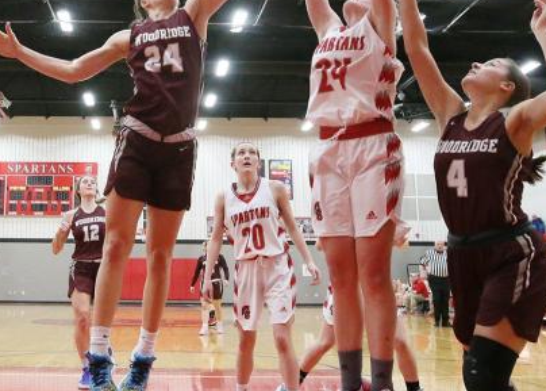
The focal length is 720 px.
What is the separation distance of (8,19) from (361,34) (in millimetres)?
15630

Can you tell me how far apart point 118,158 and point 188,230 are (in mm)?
26384

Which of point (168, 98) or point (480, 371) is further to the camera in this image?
point (168, 98)

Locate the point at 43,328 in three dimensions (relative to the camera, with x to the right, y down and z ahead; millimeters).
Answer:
(-5195, 3009, 16004)

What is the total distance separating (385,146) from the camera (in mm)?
3792

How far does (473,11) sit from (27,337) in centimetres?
1347

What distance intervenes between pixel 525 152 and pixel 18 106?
2632 cm

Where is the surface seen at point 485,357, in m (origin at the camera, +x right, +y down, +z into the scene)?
(0.87, 0.67, 3.33)

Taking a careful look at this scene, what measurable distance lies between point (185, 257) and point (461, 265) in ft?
88.0

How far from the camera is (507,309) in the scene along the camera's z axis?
3.37 metres

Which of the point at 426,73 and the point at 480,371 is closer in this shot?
the point at 480,371

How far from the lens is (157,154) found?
13.0ft

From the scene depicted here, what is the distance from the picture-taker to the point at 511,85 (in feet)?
12.5

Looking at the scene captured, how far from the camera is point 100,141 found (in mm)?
29067

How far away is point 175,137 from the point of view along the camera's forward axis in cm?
395

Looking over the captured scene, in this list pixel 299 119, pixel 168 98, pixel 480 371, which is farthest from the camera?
pixel 299 119

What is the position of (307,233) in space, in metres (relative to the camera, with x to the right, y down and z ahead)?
(1.25, 1.45, 29.80)

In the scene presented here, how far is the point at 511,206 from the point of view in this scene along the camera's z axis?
138 inches

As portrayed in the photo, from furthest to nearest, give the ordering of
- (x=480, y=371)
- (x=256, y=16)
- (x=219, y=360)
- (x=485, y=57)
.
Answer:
(x=485, y=57) → (x=256, y=16) → (x=219, y=360) → (x=480, y=371)

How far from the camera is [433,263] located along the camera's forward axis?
28.1m

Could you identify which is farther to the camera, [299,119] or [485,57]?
[299,119]

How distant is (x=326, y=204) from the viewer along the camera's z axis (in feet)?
12.7

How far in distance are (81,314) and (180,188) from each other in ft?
12.7
